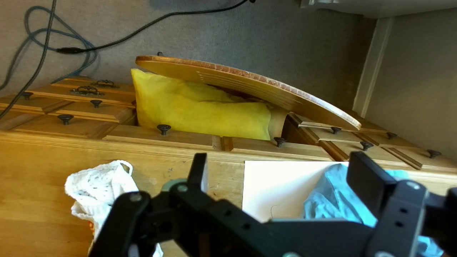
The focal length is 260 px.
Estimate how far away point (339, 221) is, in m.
0.10
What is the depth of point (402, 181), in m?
0.12
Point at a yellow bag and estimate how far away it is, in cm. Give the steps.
Pixel: (186, 104)
Edge pixels: (136, 96), (268, 125)
Size in the image = √((268 - 136)² + (125 - 96)²) = 135 px
Real size ≈ 36.7 cm
Depth = focal length × real size / size in the image = 260 × 36.7 / 135 = 70.7 cm
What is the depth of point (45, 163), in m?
0.50
